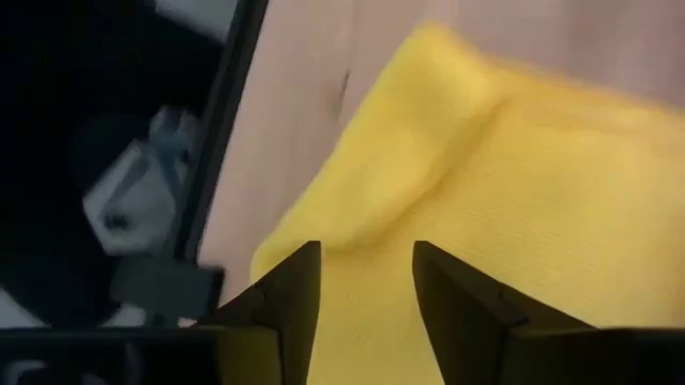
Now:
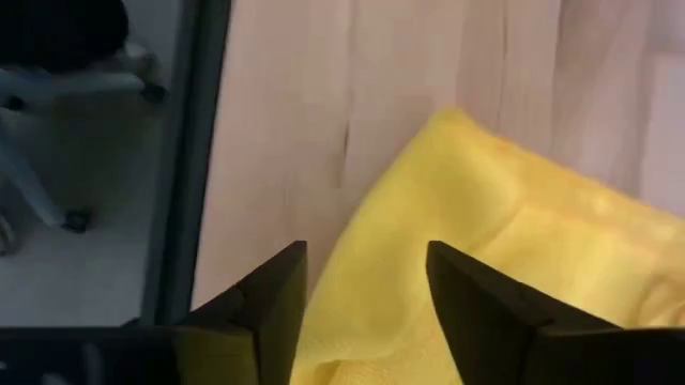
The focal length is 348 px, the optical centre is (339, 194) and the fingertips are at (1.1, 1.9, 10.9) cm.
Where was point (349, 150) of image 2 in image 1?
[346, 93]
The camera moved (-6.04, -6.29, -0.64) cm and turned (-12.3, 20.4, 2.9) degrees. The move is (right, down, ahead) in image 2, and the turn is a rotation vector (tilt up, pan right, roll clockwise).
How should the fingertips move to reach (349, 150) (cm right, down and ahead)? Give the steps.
Same point in image 1: (346, 93)
Lens distortion: small
Without the rotation = (346, 93) rotated by (12.3, -20.4, -2.9) degrees = (203, -2)
Parallax in y = -2 − 150 = -152 px
Pixels from centre = -2 − 194 = -196 px
Depth = (focal length × move down − pixels from centre × move ahead) ÷ parallax = (348 × (-6.29) − (-196) × (-0.64)) ÷ (-152) = (-2188.92 − 125.44) ÷ (-152) = -2314.36 ÷ (-152) = 15.2 cm
Right of the camera = (x − centre x) × depth ÷ focal length = (349 − 339) × 15.2 ÷ 348 = 0.4 cm
Down from the camera = (y − centre y) × depth ÷ focal length = (150 − 194) × 15.2 ÷ 348 = -1.9 cm
Offset = (right, down, depth) − fingertips = (0.4, -1.9, 15.2) − (1.1, 1.9, 10.9) = (-0.7, -3.8, 4.3) cm
Would the fingertips close on that exact spot? no
